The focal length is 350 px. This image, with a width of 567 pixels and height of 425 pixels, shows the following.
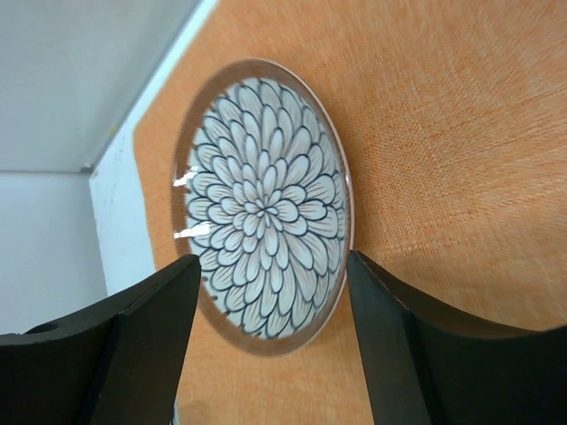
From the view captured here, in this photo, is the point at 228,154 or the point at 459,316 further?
the point at 228,154

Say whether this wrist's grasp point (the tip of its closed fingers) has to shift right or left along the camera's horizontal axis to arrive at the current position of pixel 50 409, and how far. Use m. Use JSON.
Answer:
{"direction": "left", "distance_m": 0.035}

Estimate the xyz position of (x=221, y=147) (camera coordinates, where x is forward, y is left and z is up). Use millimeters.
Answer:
(297, 54, 57)

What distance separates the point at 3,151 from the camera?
56.7 cm

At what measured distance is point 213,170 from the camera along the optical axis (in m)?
0.309

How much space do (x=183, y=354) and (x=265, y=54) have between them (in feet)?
0.718

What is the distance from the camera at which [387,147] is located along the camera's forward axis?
0.192 meters

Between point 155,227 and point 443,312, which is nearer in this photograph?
point 443,312

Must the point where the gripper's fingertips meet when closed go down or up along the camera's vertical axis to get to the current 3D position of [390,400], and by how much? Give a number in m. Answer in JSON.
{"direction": "down", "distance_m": 0.029}

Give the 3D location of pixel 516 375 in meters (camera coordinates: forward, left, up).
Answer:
(0.045, -0.030, -0.021)

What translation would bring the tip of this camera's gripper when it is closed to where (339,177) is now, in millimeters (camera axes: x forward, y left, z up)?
(48, -36, 40)

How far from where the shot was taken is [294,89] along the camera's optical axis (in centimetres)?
20.8

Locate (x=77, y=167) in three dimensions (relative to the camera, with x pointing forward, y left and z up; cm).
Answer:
(69.7, 41.7, 9.5)

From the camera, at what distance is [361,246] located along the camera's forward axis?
206mm

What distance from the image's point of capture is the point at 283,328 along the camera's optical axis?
0.241 metres

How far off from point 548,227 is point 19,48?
0.486 m

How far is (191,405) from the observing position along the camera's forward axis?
361 millimetres

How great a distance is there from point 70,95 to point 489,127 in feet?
1.657

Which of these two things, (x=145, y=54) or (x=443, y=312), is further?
(x=145, y=54)

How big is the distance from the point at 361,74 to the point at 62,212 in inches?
27.95

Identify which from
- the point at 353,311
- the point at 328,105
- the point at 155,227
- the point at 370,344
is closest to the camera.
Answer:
the point at 370,344

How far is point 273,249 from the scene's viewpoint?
0.266m

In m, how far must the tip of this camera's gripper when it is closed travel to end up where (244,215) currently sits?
0.144

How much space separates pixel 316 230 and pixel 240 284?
9.6 cm

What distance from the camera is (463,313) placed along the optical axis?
3.20 inches

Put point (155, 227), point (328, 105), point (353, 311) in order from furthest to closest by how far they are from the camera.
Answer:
point (155, 227), point (328, 105), point (353, 311)

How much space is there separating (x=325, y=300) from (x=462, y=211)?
89mm
